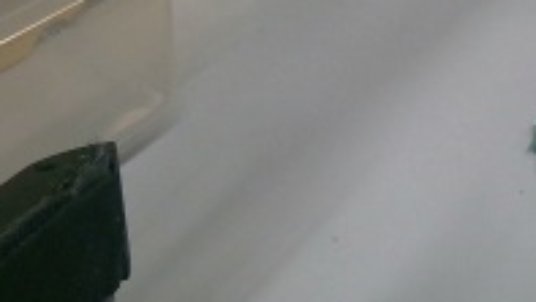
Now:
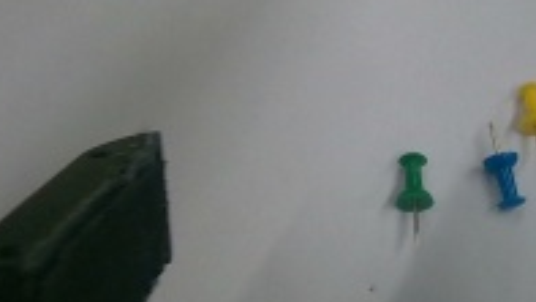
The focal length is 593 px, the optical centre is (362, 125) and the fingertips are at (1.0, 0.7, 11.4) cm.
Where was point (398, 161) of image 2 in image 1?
[535, 126]
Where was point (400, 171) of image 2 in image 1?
out of view
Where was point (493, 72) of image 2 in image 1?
out of view
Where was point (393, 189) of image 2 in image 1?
[532, 140]
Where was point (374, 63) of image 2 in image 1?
[516, 73]
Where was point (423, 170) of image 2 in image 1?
out of view
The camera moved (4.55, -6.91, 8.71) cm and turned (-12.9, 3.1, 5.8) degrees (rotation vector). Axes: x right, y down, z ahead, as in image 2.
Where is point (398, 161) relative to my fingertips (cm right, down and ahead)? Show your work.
Same point in image 1: (535, 126)
Lens distortion: small
With the camera's turn undone = (535, 126) rotated by (12.9, -3.1, -5.8) degrees = (497, -25)
Parallax in y = -25 − 161 = -186 px
Pixels from centre = -25 − 125 = -150 px
Depth = (focal length × move down − pixels from centre × move ahead) ÷ parallax = (593 × (-6.91) − (-150) × 8.71) ÷ (-186) = (-4097.63 − (-1306.5)) ÷ (-186) = -2791.13 ÷ (-186) = 15.0 cm
Right of the camera = (x − centre x) × depth ÷ focal length = (398 − 362) × 15.0 ÷ 593 = 0.9 cm
Down from the camera = (y − centre y) × depth ÷ focal length = (161 − 125) × 15.0 ÷ 593 = 0.9 cm
From the fingertips = (right, down, depth) − fingertips = (0.9, 0.9, 15.0) − (1.0, 0.7, 11.4) = (-0.1, 0.2, 3.6) cm
Would closing now pinch that exact spot? no
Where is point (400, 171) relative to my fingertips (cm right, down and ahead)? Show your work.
Same point in image 1: out of view, so can't triangulate
Depth ≈ 15.1 cm
Right of the camera = (x − centre x) × depth ÷ focal length = (400 − 362) × 15.1 ÷ 593 = 1.0 cm
Down from the camera = (y − centre y) × depth ÷ focal length = (171 − 125) × 15.1 ÷ 593 = 1.2 cm
From the fingertips = (right, down, depth) − fingertips = (1.0, 1.2, 15.1) − (1.0, 0.7, 11.4) = (0.0, 0.5, 3.7) cm
Would closing now pinch that exact spot? no
